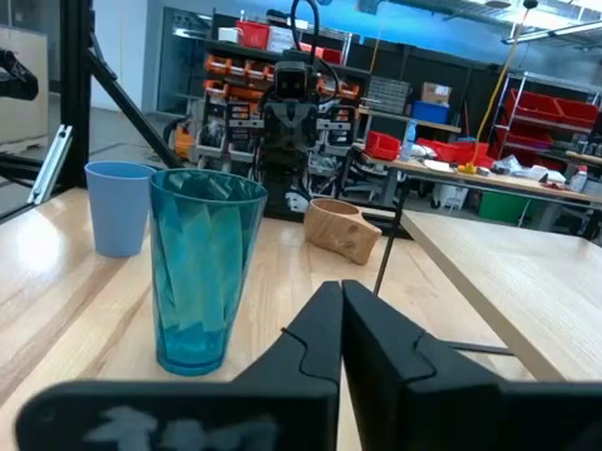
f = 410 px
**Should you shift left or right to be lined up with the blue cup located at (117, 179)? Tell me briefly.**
That's left.

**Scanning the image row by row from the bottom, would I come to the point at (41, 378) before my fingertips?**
Yes.

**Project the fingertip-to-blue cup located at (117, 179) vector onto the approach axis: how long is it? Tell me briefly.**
That'd be 35.4 cm.

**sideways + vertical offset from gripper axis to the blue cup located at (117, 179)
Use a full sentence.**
The gripper should go 21.9 cm to the left and 5.5 cm down.

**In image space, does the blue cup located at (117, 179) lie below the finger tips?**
No.

